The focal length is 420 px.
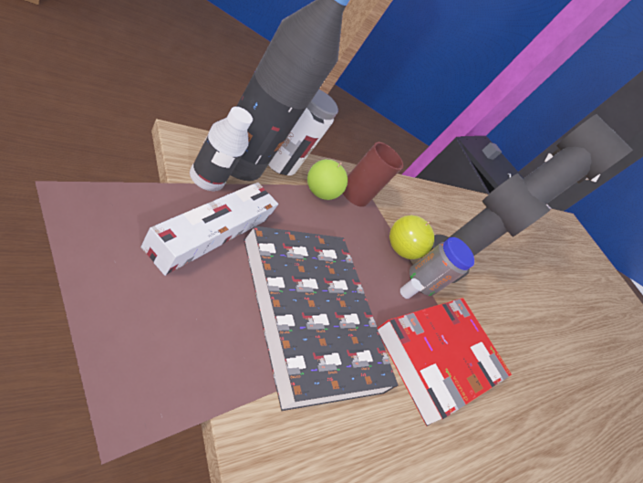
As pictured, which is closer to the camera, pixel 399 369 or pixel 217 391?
pixel 217 391

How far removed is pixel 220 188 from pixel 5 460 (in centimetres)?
79.3

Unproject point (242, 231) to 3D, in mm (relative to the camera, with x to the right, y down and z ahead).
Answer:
(-112, -14, 594)

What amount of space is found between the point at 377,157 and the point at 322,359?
0.384 m

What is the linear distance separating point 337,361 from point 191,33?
7.648ft

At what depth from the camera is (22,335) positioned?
1.043 meters

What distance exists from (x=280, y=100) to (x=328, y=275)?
25.2cm

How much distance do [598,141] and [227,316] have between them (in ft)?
2.129

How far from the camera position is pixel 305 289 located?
0.562 meters

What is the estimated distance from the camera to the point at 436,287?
735 millimetres

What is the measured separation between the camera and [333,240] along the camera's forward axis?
0.656m

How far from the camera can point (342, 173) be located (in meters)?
0.724

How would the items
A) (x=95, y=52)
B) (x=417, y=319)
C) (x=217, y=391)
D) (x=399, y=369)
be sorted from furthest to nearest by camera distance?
1. (x=95, y=52)
2. (x=417, y=319)
3. (x=399, y=369)
4. (x=217, y=391)

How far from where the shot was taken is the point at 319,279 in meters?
0.588

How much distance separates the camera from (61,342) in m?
1.081

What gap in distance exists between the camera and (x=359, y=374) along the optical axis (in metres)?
0.529

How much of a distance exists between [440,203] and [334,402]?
64.0cm

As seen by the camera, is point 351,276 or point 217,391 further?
point 351,276

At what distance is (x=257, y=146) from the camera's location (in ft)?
2.040

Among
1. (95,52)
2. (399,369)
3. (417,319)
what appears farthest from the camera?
(95,52)

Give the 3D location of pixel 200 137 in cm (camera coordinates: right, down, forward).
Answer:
(-19.7, -16.9, 67.7)

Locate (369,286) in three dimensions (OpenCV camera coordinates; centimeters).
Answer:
(8.0, 7.4, 69.1)
